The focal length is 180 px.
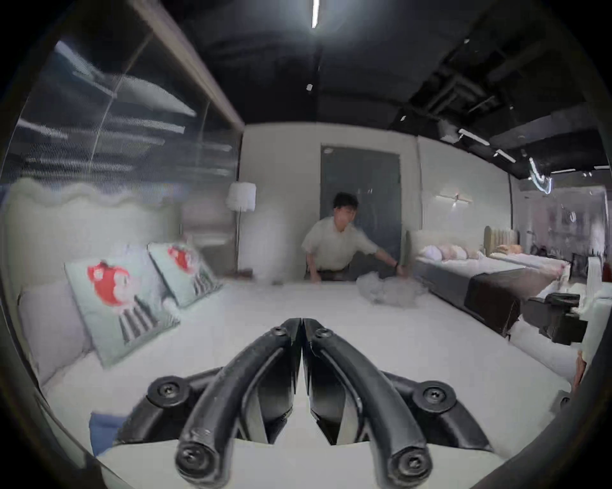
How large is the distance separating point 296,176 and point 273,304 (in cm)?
236.3

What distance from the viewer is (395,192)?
282.8 cm

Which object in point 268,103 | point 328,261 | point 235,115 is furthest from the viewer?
point 268,103

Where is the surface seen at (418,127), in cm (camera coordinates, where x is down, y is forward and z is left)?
(-236.8, 271.0, -226.1)

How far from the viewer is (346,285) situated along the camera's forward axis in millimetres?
1283

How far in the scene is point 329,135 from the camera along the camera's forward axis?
2744mm

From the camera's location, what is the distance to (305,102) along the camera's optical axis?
266.6 cm

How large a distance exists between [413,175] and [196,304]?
3586 mm

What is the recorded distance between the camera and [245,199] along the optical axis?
2096 mm

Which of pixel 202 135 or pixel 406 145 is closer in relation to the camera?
pixel 202 135

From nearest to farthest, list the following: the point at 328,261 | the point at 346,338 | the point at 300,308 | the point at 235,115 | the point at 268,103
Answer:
the point at 346,338 < the point at 300,308 < the point at 328,261 < the point at 235,115 < the point at 268,103

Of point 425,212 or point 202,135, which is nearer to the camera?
point 202,135

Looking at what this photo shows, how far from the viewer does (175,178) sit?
1.299m

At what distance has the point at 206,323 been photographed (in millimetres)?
674

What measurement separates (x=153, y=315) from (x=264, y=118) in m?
3.389

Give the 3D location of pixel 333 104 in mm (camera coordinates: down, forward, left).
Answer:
(-2104, 2175, -401)

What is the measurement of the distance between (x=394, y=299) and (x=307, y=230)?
80.81 inches

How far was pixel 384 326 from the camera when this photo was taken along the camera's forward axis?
27.40 inches

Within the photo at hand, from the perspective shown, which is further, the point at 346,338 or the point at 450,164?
the point at 450,164

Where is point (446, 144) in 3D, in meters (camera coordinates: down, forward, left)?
(-2.133, 2.710, -2.977)

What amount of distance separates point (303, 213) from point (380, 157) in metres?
1.693

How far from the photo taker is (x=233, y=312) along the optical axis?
810 millimetres

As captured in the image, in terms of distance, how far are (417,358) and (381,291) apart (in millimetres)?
694
